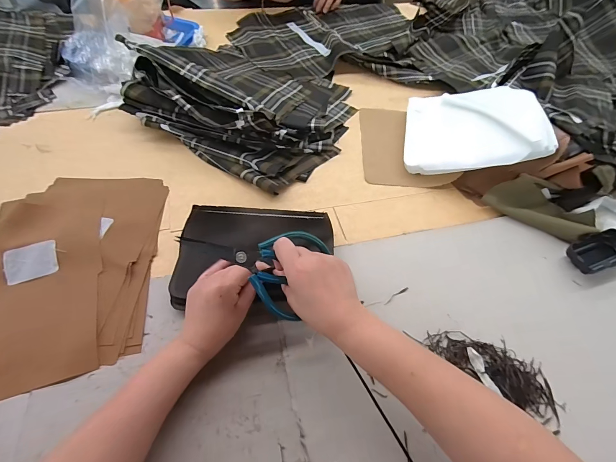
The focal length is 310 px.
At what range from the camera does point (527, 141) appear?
0.513 metres

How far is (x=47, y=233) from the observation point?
1.513 ft

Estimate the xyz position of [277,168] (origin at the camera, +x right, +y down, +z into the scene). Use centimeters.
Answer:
(-5.5, -11.3, 56.0)

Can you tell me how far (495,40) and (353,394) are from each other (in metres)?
1.038

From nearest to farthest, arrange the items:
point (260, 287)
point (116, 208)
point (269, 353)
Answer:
point (260, 287) → point (269, 353) → point (116, 208)

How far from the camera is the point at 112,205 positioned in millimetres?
512

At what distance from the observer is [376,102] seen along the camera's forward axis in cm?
73.7

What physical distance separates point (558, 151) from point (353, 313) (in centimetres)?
47.3

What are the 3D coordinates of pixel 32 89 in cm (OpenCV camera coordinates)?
(-59.5, -30.5, 67.5)

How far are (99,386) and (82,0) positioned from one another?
0.797m

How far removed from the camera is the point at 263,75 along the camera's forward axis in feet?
2.350

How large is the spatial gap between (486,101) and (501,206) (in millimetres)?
213

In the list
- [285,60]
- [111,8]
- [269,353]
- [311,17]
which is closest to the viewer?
[269,353]

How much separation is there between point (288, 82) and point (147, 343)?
0.601m

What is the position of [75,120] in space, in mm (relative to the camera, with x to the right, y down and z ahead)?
(-481, -229, 646)

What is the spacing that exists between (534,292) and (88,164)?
798mm

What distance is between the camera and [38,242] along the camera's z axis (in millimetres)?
447

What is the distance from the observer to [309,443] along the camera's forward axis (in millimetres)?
345

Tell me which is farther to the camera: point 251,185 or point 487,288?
point 251,185

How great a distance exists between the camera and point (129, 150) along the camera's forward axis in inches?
23.74

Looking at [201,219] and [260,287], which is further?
[201,219]

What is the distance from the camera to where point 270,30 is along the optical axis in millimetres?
891

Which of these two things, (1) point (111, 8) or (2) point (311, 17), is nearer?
(1) point (111, 8)
